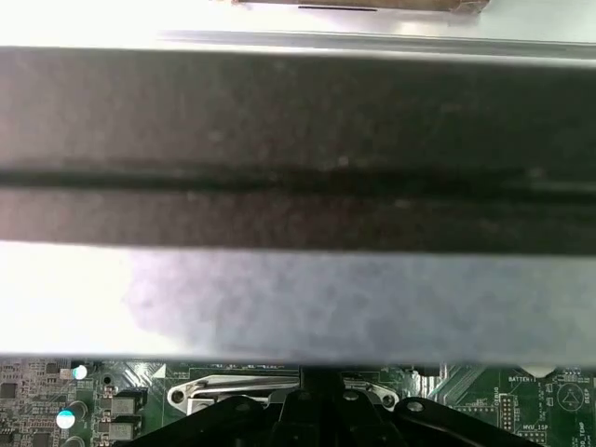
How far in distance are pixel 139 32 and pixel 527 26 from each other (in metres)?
0.226

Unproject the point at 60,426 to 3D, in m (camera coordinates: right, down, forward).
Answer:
(-0.098, 0.083, 0.153)

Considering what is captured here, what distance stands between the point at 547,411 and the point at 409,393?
65mm

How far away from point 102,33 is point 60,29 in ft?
0.078

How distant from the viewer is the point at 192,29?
0.679 feet

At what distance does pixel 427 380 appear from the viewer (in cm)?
16.7

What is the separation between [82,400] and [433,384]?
157 millimetres

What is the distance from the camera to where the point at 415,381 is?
0.547ft

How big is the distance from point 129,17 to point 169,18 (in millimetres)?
22

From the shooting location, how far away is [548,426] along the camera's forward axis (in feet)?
0.547

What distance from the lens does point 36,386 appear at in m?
0.162

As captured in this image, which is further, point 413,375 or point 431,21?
point 431,21

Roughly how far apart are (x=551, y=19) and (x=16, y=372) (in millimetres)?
339

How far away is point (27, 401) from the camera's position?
0.161 m

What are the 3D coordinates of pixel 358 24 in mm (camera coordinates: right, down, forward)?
(36, -117, 212)

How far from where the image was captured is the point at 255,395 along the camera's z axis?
0.531 feet

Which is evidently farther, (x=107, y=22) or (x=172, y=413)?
(x=107, y=22)

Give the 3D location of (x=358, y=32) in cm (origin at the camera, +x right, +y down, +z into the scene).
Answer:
(3.6, -11.2, 21.1)

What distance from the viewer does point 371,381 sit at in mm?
166

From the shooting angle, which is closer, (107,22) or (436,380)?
(436,380)

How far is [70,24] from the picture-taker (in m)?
0.205
